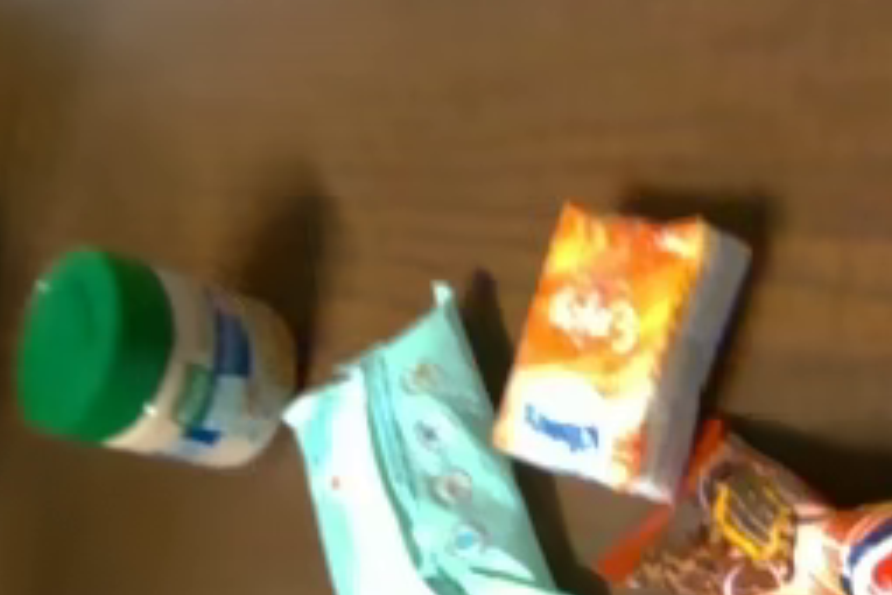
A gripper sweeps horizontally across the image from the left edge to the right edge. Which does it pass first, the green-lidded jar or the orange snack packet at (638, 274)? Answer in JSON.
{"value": "the green-lidded jar"}

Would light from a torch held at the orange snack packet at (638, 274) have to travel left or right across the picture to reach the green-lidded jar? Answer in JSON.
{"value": "left"}

